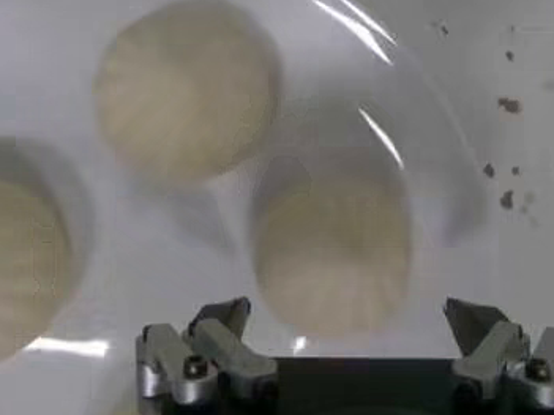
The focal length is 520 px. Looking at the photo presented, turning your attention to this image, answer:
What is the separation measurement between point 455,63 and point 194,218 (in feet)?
0.55

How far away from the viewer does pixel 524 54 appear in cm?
28.9

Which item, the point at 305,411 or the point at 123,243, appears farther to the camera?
the point at 123,243

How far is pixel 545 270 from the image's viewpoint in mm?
291

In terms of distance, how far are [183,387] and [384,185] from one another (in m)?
0.16

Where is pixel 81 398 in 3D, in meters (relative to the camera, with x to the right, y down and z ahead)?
(-0.092, 0.090, 0.257)

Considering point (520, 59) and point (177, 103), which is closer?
point (177, 103)

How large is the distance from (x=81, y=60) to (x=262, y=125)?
0.09m

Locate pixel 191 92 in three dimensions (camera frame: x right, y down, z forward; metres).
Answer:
(-0.042, -0.057, 0.259)

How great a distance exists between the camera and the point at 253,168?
0.27 meters

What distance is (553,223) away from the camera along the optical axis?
0.958 ft

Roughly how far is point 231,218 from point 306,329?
0.07 meters

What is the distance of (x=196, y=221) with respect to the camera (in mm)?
264

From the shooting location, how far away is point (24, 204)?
9.88 inches

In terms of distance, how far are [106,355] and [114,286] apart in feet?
0.11

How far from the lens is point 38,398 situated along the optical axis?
10.01 inches

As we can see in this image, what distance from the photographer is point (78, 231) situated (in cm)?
25.6

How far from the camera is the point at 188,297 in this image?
264 mm

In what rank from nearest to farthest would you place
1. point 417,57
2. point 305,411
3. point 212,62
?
point 305,411
point 212,62
point 417,57

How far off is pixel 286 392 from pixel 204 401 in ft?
0.08

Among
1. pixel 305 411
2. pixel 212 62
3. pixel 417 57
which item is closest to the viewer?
pixel 305 411

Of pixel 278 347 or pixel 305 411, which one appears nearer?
pixel 305 411

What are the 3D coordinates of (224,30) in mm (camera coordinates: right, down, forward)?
(-25, -86, 251)
